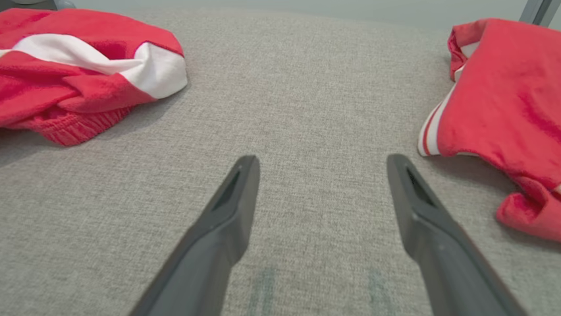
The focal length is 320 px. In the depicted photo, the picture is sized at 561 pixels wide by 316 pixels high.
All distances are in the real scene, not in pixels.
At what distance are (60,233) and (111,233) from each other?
0.025 m

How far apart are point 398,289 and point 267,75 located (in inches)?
7.20

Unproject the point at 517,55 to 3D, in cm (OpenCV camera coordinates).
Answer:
(14.3, -6.2, 17.1)

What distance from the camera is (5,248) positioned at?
0.167 m

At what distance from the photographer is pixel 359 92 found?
0.236 m

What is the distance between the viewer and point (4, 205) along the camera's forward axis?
7.26 inches

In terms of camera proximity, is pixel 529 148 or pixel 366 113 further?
pixel 366 113

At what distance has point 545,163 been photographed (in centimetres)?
14.7

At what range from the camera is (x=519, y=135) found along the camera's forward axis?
0.157 meters

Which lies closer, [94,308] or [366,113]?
[94,308]

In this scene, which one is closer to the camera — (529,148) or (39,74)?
(529,148)

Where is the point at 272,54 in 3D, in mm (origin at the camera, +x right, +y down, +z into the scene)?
(-7, -91, 284)

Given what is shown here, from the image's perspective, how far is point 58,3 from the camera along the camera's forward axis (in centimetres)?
76.5

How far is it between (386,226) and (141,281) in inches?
4.43

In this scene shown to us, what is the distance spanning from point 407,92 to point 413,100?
0.39 inches

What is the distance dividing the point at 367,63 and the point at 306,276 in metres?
0.196

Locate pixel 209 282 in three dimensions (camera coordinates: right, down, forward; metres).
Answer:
(-0.015, 0.026, 0.073)

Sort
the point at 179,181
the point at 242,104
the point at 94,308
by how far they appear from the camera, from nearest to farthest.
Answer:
the point at 94,308 < the point at 179,181 < the point at 242,104

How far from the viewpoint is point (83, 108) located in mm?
198

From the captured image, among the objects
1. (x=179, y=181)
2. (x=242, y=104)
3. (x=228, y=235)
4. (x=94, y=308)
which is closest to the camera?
(x=228, y=235)

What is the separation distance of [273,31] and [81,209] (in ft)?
0.770

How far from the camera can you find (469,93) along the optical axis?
0.166m

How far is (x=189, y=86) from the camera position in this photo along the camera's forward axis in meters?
0.250
